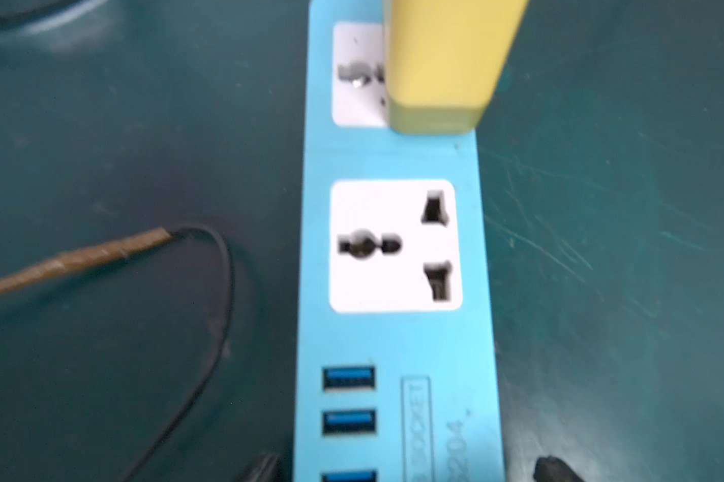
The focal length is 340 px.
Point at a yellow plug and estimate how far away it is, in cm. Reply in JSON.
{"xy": [450, 28], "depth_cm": 6.6}
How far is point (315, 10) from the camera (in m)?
0.099
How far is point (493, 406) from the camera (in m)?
0.081
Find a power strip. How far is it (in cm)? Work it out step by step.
Pixel: (399, 470)
Edge pixels: (299, 291), (488, 291)
Size in the image = 488 - 299 = 189 px
Physical size ~ 4.6 cm
Depth = focal length * physical size / size in the image = 340 * 4.6 / 189 = 8.3 cm
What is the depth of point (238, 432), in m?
0.102
